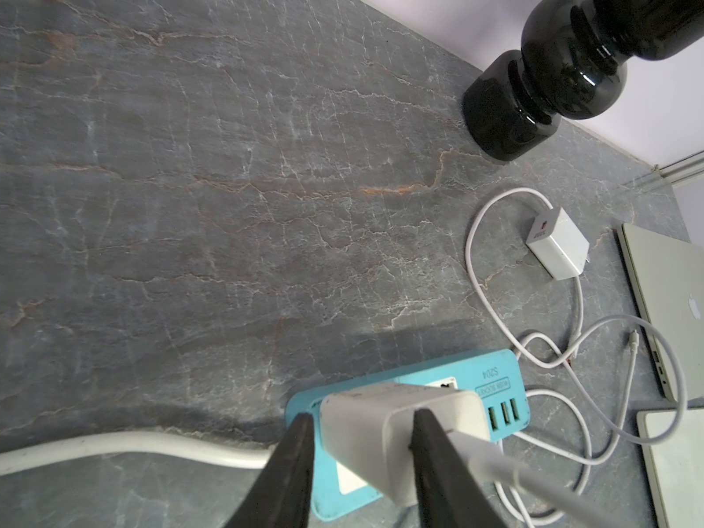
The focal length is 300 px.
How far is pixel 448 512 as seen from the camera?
6.4cm

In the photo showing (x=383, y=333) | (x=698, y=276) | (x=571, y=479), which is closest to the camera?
(x=383, y=333)

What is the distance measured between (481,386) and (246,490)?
166 millimetres

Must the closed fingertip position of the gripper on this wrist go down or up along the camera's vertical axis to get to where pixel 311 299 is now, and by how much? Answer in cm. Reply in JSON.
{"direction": "up", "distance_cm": 2.8}

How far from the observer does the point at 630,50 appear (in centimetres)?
21.6

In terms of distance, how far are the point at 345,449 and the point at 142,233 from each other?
14.1 cm

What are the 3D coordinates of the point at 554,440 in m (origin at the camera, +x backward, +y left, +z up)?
(-0.251, -0.172, -0.140)

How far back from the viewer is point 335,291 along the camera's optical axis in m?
0.196

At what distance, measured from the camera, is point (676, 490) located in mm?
291

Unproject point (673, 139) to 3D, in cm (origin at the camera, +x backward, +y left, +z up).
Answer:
(-51.9, -57.6, 20.9)

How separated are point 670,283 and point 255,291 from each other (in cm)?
56.2

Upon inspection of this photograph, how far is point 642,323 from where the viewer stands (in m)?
0.326

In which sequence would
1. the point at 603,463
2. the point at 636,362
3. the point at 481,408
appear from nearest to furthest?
1. the point at 481,408
2. the point at 603,463
3. the point at 636,362

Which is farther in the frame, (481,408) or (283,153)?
(283,153)

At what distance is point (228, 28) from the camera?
8.28 inches

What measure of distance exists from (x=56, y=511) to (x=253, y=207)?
0.501ft

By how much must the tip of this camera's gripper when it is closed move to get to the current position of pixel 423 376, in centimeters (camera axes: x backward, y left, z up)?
(-7.9, -4.0, -1.2)

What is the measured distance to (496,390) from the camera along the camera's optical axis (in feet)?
0.644

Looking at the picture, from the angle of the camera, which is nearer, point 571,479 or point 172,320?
point 172,320

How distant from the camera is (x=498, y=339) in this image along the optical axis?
252 millimetres

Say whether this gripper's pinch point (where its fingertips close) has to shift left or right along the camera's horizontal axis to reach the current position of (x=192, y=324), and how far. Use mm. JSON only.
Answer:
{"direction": "left", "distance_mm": 85}

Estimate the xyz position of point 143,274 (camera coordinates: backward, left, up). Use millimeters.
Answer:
(-152, 106, -5)

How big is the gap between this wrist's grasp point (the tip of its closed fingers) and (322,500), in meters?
0.069

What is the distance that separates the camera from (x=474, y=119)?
30.2 centimetres

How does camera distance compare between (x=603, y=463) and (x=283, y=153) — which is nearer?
(x=283, y=153)

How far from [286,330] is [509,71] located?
11.43 inches

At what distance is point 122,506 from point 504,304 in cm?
28.0
